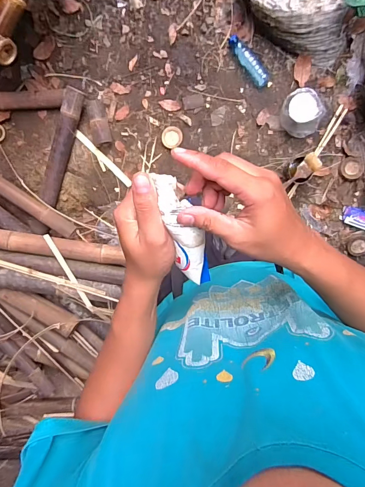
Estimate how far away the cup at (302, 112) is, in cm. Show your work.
Edges: (302, 87), (302, 138)
Real size ≈ 19.8 cm
Apparent size = 138 − 87 = 51 px
Focal length ≈ 330 px
Depth = focal length × real size / apparent size = 330 × 19.8 / 51 = 128.1 cm
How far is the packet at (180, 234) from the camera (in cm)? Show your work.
Edges: (166, 174), (200, 285)
Real size ≈ 12.3 cm
Apparent size = √((200 − 166)² + (285 − 174)²) = 116 px
Depth = focal length × real size / apparent size = 330 × 12.3 / 116 = 35.0 cm
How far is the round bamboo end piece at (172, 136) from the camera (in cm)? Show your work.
Edges: (171, 126), (171, 150)
Real size ≈ 10.0 cm
Apparent size = 150 − 126 = 24 px
Depth = focal length × real size / apparent size = 330 × 10.0 / 24 = 137.5 cm
